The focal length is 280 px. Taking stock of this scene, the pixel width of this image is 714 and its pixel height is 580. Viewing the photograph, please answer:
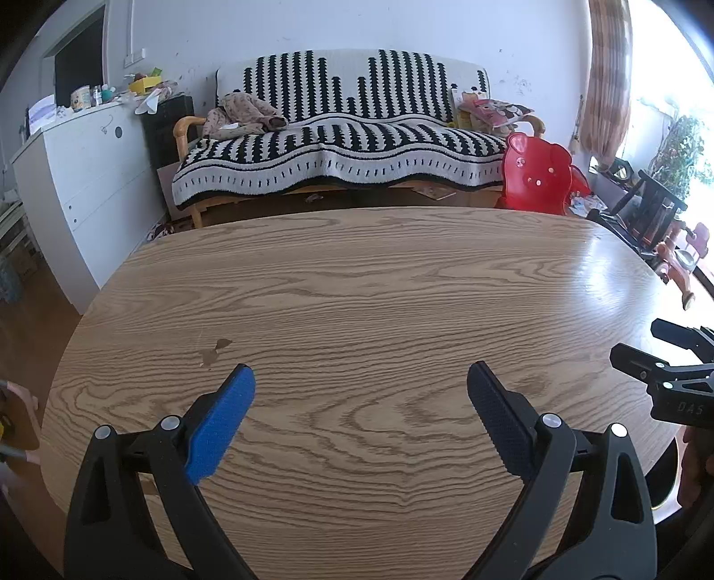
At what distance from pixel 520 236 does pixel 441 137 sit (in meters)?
0.745

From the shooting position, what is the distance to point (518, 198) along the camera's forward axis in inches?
37.17

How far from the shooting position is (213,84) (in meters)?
1.166

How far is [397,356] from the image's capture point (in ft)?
0.843

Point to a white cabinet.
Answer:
[85, 178]

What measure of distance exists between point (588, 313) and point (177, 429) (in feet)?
1.463

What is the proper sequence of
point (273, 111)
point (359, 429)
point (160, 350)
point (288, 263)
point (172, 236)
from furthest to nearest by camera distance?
1. point (273, 111)
2. point (172, 236)
3. point (288, 263)
4. point (160, 350)
5. point (359, 429)

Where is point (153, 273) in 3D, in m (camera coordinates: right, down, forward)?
(-0.334, -0.025, 0.357)

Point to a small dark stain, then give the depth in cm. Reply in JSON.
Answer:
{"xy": [214, 350], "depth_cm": 25.7}

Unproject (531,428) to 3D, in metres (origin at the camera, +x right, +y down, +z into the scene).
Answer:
(0.053, 0.043, 0.063)

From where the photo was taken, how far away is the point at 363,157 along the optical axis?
94.1 centimetres

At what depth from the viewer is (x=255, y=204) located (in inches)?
45.26

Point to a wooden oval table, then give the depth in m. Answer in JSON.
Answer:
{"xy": [357, 276], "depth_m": 0.345}

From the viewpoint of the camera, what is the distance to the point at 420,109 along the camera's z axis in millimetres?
1273

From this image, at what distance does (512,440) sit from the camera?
6.7cm

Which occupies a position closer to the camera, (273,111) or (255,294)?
(255,294)

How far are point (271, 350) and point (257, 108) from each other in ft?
4.445

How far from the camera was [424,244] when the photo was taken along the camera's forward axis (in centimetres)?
40.0

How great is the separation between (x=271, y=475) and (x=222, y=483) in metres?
0.044

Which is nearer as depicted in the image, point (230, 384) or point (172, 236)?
point (230, 384)
